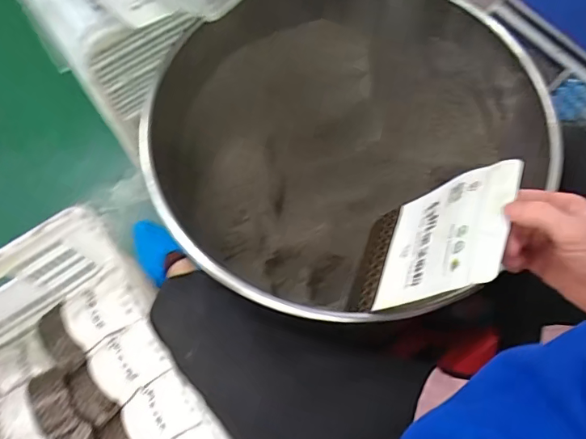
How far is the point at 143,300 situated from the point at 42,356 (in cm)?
37.2

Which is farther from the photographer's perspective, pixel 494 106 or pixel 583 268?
pixel 494 106

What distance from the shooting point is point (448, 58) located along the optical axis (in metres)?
0.803

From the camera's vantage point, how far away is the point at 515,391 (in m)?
0.260

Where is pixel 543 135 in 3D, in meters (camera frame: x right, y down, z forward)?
(0.325, -0.109, 0.620)

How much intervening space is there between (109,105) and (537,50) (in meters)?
0.665

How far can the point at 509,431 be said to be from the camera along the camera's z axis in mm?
251

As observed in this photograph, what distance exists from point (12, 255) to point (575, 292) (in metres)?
0.771

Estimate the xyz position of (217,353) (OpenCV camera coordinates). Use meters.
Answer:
(-0.083, 0.146, 0.515)

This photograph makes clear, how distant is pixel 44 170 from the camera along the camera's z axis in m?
1.055

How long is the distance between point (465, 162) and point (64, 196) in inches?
34.57

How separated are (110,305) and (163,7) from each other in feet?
1.838

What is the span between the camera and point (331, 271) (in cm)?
81.6

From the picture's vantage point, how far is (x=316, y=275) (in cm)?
80.4

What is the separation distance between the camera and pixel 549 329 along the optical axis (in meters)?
0.518

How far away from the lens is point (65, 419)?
0.845m

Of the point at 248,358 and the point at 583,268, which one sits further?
the point at 248,358

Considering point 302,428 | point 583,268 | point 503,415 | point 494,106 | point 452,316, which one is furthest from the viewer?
point 494,106

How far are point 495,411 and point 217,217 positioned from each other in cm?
51.2

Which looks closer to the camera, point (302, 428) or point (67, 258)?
point (302, 428)

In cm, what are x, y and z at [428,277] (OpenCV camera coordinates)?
(12.8, 5.5, 45.0)

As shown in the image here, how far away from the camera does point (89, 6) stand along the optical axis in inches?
23.61

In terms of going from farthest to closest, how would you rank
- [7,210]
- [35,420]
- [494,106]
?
[7,210], [35,420], [494,106]
